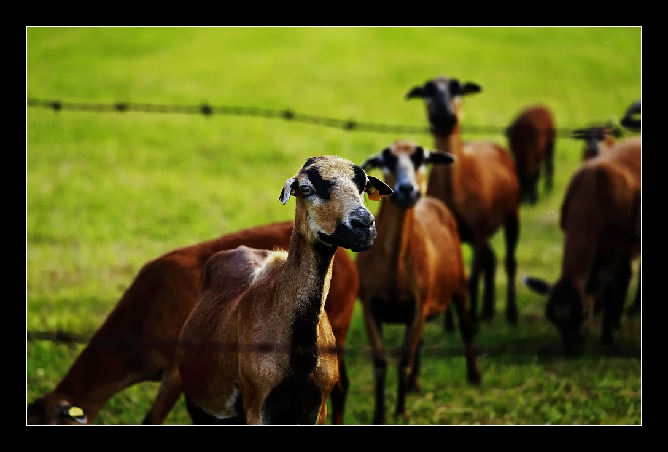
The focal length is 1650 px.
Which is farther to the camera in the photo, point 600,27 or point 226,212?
point 600,27

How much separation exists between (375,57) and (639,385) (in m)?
39.8

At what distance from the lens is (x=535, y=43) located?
199 ft

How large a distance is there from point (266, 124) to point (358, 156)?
226 inches

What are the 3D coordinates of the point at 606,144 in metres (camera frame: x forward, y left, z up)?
(26.16, -4.33, 1.30)

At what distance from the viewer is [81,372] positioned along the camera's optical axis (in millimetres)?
12937

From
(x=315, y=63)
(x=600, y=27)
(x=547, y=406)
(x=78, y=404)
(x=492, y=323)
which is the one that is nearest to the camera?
(x=78, y=404)

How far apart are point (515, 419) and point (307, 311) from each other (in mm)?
6266

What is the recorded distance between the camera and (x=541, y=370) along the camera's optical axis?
57.7 ft

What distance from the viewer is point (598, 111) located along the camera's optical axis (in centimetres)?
4559

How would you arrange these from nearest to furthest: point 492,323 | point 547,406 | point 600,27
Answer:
point 547,406 < point 492,323 < point 600,27

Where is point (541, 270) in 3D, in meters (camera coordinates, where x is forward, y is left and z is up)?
(25.53, -3.22, -0.69)

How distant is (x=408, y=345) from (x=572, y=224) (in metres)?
5.25

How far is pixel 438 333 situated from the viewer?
813 inches

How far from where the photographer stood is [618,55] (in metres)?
57.0

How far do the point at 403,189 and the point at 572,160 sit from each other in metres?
25.8

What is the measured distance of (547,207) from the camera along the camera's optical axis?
33312 millimetres

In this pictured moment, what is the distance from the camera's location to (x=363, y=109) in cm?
4356

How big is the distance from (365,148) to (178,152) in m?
4.28

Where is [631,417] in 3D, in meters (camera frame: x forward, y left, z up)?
(15.03, -2.72, -1.75)

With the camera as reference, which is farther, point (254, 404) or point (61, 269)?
point (61, 269)

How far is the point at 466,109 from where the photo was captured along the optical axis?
45.5m

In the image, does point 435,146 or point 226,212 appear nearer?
point 435,146
